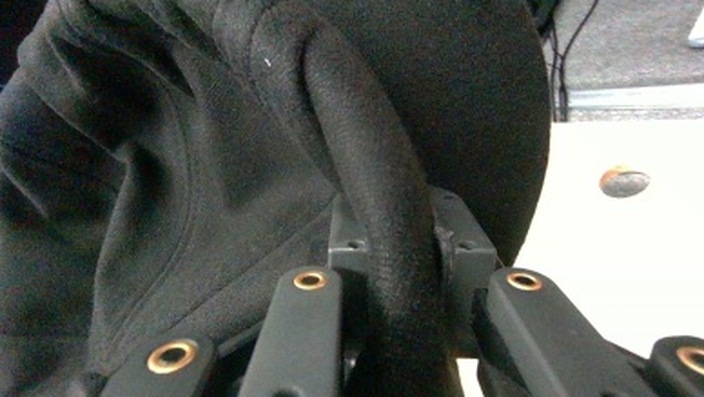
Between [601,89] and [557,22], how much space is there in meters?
0.472

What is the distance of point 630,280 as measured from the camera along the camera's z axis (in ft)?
1.289

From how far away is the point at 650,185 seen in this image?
0.434 meters

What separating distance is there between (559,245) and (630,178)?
11.1cm

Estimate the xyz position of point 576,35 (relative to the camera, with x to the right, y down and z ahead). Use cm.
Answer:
(82.0, -59.7, 143.4)

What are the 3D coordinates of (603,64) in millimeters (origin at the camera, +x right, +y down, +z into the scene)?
(834, -446, 1299)

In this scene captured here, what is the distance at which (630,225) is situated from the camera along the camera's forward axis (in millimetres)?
423

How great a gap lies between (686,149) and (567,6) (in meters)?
1.444

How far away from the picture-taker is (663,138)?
0.453 meters

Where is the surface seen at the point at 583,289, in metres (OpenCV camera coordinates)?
(0.248, 0.097, 0.417)

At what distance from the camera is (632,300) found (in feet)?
1.255

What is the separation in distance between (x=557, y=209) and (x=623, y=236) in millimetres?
81

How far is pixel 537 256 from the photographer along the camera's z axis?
469mm

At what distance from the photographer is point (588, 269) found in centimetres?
42.5

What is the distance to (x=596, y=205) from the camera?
0.460 m

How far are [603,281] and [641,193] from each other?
0.376 feet

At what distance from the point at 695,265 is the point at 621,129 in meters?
0.196

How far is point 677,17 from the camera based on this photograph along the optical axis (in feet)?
4.034
